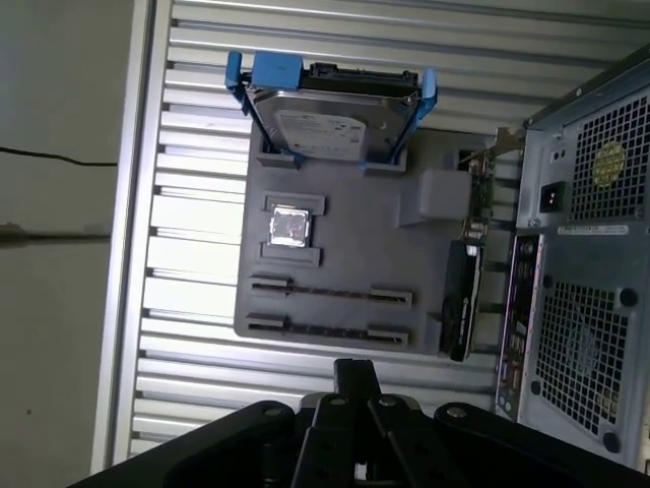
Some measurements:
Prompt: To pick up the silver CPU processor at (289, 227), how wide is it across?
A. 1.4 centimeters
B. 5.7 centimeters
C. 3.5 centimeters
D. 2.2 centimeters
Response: C

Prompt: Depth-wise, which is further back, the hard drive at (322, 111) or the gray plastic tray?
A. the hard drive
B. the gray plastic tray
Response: B

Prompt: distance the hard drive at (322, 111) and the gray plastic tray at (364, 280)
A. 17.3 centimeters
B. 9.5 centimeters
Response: A

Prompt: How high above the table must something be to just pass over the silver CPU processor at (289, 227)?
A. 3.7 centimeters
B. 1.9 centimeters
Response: B

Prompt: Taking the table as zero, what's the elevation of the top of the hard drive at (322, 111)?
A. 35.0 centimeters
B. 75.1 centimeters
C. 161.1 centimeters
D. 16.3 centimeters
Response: D

